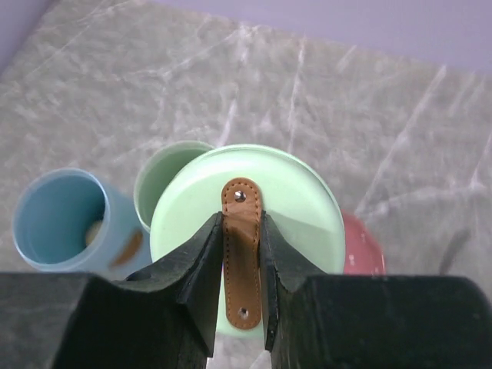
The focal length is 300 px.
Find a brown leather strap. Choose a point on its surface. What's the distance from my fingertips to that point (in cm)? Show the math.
Where the fingertips would meet: pixel (240, 220), depth ≈ 14.9 cm
Brown leather strap: pixel (241, 196), depth ≈ 14.9 cm
Forward = object depth - fingertip depth = 14.9 - 14.9 = 0.0 cm
Right of the fingertips ≈ 0.0 cm
Down from the fingertips ≈ -1.2 cm
Straight-line distance = √(forward² + right² + down²) = √(0.0² + 0.0² + (-1.2)²) = 1.2 cm
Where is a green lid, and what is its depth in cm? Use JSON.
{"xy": [300, 201], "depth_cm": 15.0}
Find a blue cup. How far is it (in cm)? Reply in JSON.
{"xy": [75, 224], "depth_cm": 39.8}
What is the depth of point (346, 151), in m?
0.468
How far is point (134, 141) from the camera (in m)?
0.508
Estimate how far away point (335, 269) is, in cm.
15.8
